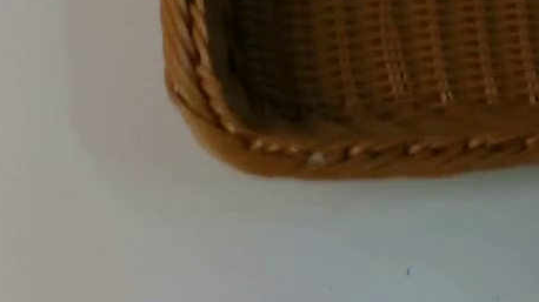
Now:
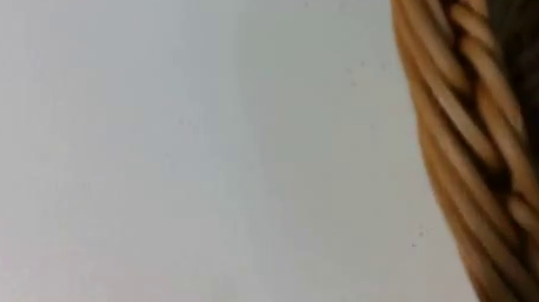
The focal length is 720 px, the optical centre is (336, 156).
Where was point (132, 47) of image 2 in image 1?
out of view
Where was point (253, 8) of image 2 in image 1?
out of view
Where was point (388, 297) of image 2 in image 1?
out of view
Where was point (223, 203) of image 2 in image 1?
out of view
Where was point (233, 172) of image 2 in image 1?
out of view
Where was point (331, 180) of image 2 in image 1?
out of view
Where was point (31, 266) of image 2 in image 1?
out of view
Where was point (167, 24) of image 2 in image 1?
out of view
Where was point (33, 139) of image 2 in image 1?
out of view
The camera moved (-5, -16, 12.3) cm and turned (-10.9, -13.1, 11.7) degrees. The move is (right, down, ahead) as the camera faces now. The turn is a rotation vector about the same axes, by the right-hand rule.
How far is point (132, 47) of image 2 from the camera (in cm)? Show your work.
Match in image 1: out of view, so can't triangulate
Depth by eye ~ 18.6 cm
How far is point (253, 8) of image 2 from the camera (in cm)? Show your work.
Match in image 1: out of view, so can't triangulate
Depth by eye ~ 18.8 cm
